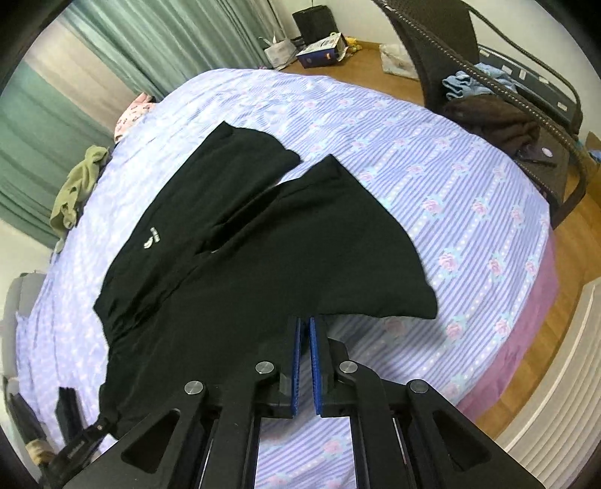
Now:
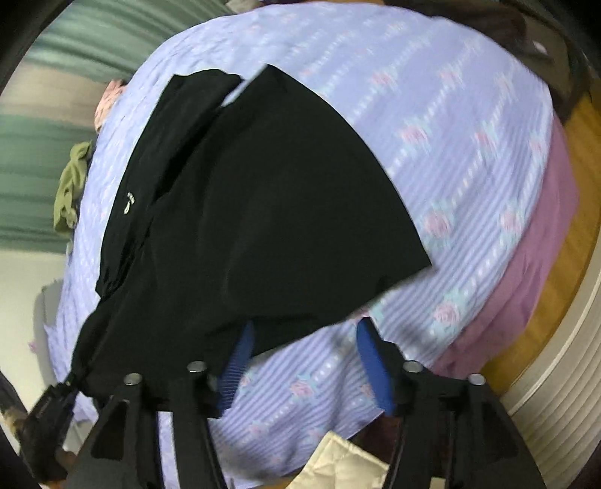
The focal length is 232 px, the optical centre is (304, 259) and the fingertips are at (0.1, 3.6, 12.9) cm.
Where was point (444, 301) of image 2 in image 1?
[450, 382]
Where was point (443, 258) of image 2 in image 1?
[453, 353]
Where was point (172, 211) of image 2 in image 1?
[217, 271]
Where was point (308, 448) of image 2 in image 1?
out of view
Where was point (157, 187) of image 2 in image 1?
[204, 242]
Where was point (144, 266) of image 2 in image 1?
[175, 315]
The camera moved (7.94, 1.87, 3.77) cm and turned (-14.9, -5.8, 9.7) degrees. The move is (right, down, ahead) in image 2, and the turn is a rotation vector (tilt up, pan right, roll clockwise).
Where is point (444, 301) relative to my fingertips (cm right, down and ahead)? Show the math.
Match in image 1: (450, 382)
Lens distortion: too large to triangulate
Depth ≈ 14.1 cm
Right of the camera ≈ 10.0 cm
Down from the camera ≈ 3.0 cm
Offset = (right, down, depth) - fingertips = (10.0, 3.0, 14.1) - (0.1, 3.6, 12.9) = (9.9, -0.6, 1.2) cm
Is that point where the fingertips would close? no
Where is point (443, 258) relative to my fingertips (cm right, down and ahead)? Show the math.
Match in image 1: (453, 353)
Lens distortion: too large to triangulate
Depth ≈ 13.7 cm
Right of the camera ≈ 9.4 cm
Down from the camera ≈ -0.1 cm
Offset = (right, down, depth) - fingertips = (9.4, -0.1, 13.7) - (0.1, 3.6, 12.9) = (9.3, -3.7, 0.8) cm
Is that point where the fingertips would close? no
